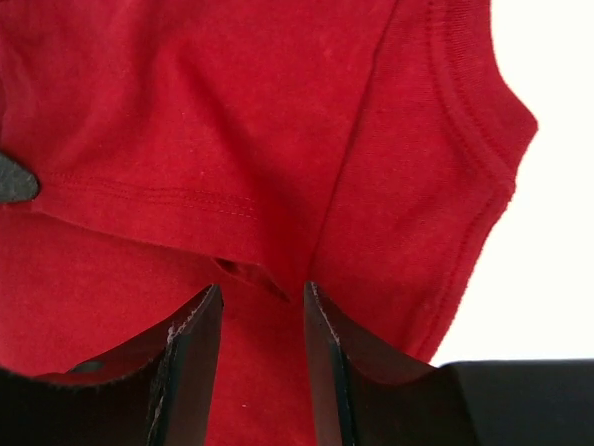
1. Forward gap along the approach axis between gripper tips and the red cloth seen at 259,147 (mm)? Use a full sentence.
Only counting the approach direction, the red cloth seen at 259,147 is forward of the fingertip plane by 62 millimeters.
